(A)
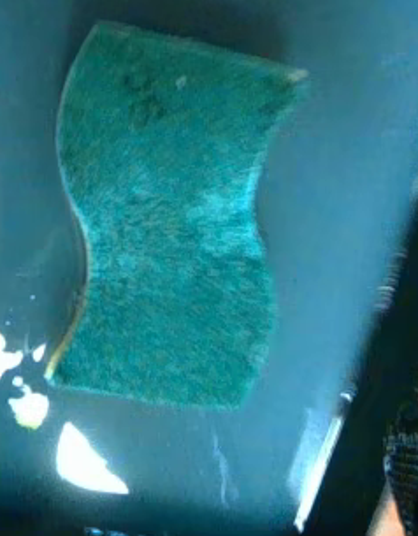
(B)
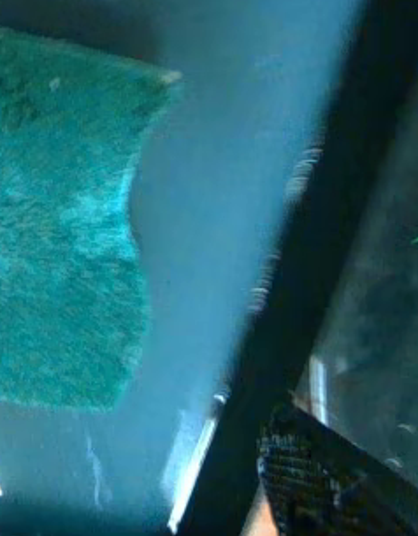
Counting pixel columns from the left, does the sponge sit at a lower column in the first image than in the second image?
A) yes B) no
B
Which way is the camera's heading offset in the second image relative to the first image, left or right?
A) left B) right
B
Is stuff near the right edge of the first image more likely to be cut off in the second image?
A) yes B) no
B
